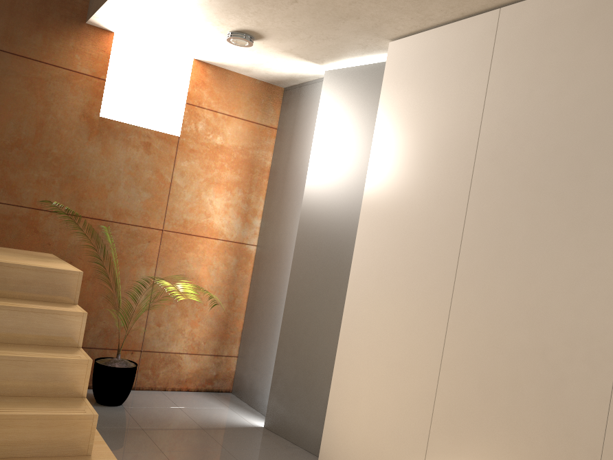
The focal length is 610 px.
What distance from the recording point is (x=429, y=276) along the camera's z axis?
296 centimetres

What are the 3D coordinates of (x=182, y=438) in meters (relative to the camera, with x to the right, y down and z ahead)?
(-0.75, 1.26, 3.66)

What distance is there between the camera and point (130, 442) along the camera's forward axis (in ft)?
11.3

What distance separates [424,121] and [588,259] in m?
1.19

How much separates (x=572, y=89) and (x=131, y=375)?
3141 millimetres

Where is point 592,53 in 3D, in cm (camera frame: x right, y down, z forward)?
(112, -69, 242)

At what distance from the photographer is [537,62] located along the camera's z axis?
263 centimetres

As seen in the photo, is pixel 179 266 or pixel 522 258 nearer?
pixel 522 258

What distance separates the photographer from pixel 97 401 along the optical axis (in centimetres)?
403

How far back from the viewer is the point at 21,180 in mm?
4004

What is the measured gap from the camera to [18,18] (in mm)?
3936

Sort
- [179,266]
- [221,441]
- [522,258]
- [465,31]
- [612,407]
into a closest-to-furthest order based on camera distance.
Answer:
[612,407], [522,258], [465,31], [221,441], [179,266]

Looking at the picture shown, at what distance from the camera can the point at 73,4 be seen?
411 centimetres

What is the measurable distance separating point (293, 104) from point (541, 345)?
3.01 metres

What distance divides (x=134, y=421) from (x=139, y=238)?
4.34ft

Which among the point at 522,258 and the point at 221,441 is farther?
the point at 221,441

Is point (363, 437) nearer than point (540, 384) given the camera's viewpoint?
No

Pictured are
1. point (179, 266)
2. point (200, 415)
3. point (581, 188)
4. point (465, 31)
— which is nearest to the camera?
point (581, 188)

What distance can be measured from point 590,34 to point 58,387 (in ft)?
8.98

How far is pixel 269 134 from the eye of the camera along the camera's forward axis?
4965mm

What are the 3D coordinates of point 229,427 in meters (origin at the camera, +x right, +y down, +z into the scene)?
(-0.51, 1.31, 4.04)

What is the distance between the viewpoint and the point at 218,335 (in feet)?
15.9

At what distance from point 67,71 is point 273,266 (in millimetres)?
2014
